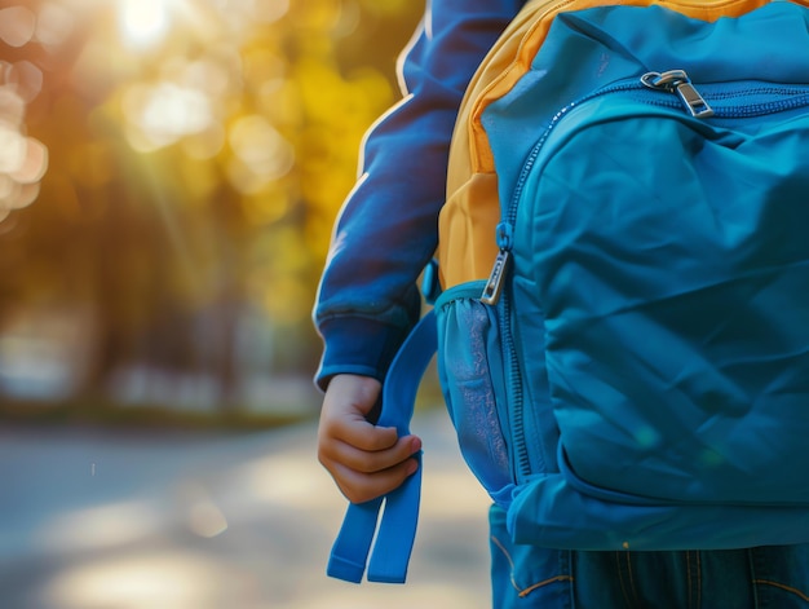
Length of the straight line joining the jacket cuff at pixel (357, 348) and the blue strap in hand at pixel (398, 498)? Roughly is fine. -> 12 centimeters
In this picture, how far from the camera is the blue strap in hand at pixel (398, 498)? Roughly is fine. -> 102 centimeters
